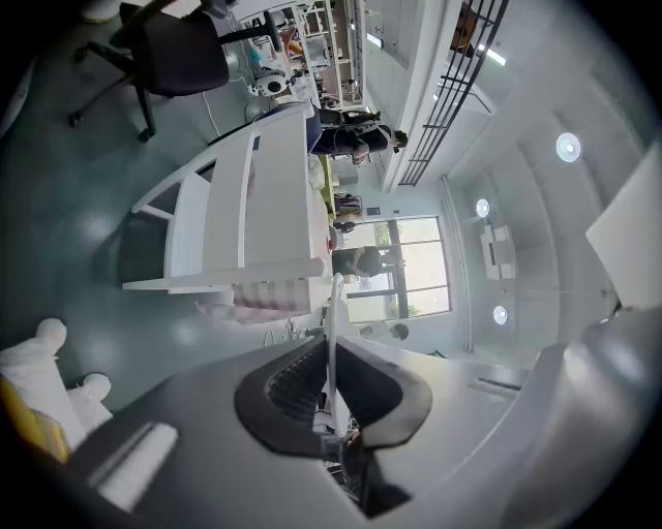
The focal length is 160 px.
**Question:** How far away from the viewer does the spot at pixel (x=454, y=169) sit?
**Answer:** ~3944mm

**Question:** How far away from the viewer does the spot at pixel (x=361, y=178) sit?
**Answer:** ~5194mm

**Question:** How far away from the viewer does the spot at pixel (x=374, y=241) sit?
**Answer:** ~5198mm

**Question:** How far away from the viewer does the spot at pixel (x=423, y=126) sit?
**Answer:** ~2552mm

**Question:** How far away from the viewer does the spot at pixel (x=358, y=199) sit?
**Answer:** ~4810mm

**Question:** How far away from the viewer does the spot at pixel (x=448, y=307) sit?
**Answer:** ~4734mm

